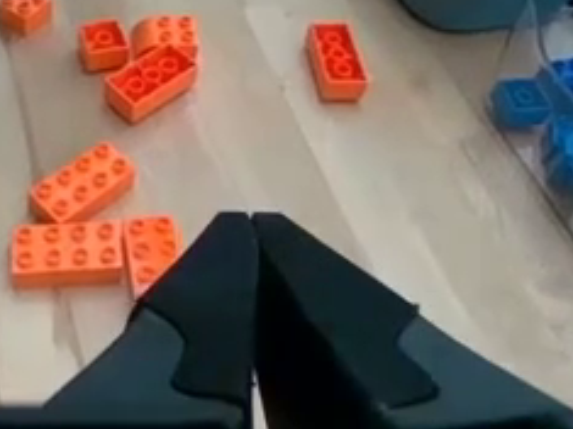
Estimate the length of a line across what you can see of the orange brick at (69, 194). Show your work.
True size: about 6.7 cm
Endpoints: (39, 215), (126, 158)
Size in pixels = sqrt((126 - 39)^2 + (215 - 158)^2) = 104 px
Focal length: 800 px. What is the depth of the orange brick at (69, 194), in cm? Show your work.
Depth = focal length * true size / size in pixels = 800 * 6.7 / 104 = 51.5 cm
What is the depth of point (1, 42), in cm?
59.5
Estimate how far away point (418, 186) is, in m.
0.55
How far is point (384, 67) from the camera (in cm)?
62.2
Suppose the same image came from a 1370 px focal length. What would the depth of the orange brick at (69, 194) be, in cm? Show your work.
Depth = focal length * true size / size in pixels = 1370 * 6.7 / 104 = 88.3 cm
